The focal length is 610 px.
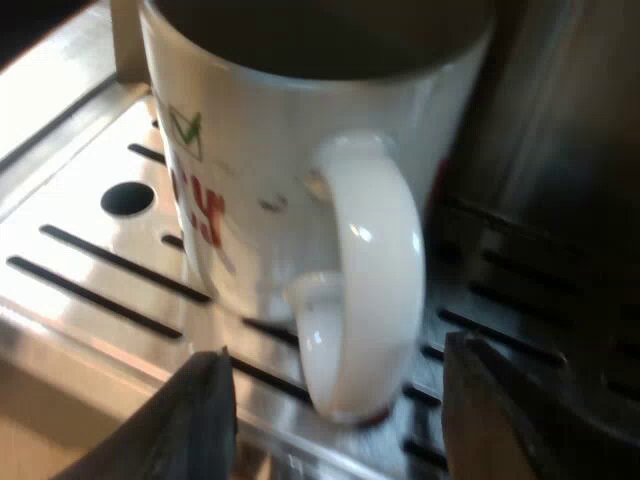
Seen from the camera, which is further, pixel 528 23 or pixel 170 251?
pixel 170 251

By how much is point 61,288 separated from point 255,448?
0.278 feet

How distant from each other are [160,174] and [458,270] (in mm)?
120

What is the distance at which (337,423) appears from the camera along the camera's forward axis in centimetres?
18.5

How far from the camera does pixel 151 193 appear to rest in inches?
9.16

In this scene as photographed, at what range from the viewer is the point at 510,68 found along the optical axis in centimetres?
19.1

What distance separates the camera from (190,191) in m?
0.166

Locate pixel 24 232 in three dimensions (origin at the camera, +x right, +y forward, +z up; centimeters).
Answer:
(-10.7, 21.6, 0.6)

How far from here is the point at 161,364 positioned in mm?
191

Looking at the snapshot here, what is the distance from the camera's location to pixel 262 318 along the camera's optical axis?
0.657 feet

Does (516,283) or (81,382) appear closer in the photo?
(81,382)

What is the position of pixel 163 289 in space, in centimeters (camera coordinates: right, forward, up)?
(-5.6, 20.7, -1.3)

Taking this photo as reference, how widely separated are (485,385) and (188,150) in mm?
91

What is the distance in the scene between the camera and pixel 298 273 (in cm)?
17.9

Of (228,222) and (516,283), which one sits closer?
(228,222)

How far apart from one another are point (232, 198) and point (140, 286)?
0.225 ft

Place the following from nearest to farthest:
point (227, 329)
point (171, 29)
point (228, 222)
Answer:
point (171, 29) < point (228, 222) < point (227, 329)

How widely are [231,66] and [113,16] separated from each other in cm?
14.6

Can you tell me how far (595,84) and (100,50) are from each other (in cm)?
22.3

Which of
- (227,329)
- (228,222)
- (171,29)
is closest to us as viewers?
(171,29)

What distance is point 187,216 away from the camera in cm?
18.1

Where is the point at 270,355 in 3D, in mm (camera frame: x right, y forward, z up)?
(-19, 196, -34)

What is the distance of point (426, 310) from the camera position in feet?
0.703
